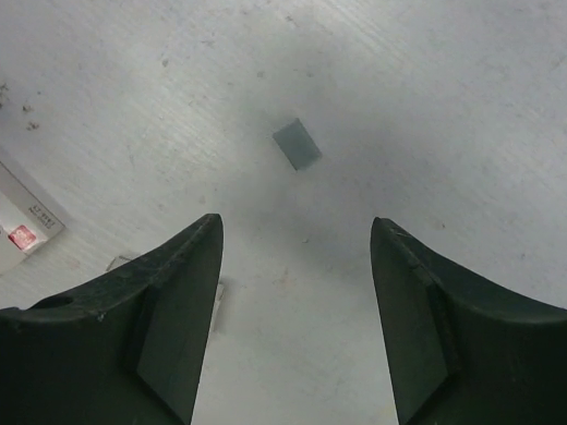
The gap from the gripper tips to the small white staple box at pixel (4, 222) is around 0.126 m.
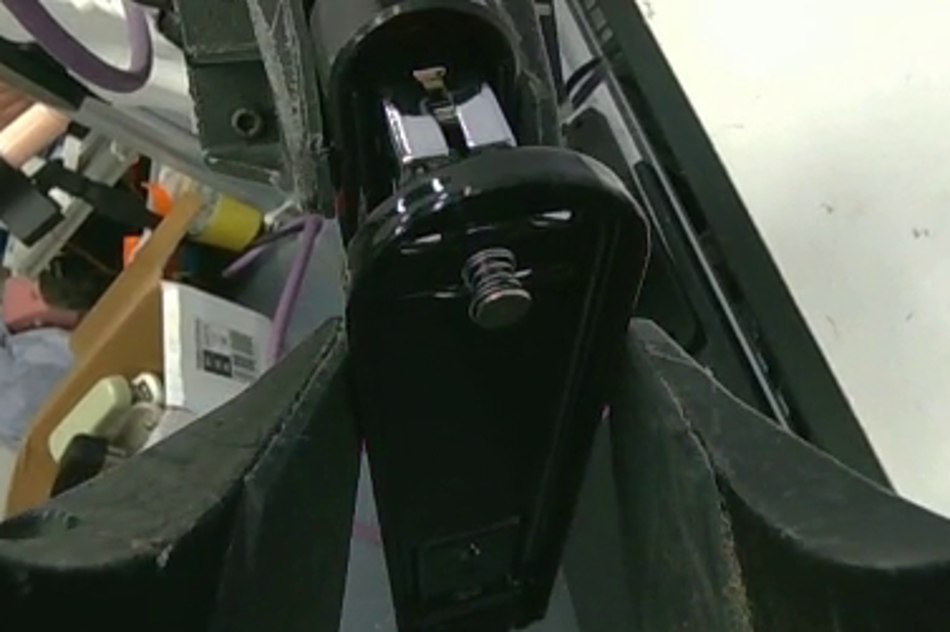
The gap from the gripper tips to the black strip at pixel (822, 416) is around 0.331 m.
